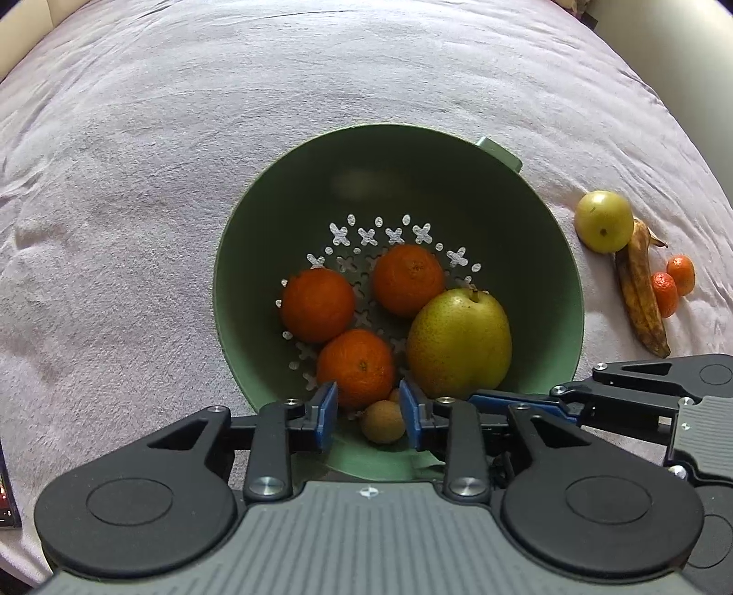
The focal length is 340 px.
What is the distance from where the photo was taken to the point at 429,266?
207 millimetres

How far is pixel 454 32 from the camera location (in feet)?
1.420

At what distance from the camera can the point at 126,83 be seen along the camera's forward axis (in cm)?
30.7

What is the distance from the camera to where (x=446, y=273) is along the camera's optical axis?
0.253m

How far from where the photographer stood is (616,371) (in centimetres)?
12.7

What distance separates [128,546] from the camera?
0.117ft

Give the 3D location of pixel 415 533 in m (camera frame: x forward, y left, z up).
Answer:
(0.049, -0.008, -0.039)

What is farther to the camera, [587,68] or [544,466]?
[587,68]

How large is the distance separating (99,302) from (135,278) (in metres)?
0.038

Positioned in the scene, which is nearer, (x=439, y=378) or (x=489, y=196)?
(x=439, y=378)

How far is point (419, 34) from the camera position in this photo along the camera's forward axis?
1.344 ft

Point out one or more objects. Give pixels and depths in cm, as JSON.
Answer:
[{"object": "blanket", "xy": [138, 183], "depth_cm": 24.5}]

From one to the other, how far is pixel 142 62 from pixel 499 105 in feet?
1.698

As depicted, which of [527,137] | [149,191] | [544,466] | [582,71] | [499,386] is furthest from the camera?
[582,71]

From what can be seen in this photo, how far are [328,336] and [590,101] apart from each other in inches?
23.08

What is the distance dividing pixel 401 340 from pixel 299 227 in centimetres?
10.1

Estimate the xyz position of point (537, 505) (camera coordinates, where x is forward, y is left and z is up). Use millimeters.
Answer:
(51, -32, -38)

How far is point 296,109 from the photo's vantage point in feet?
0.984
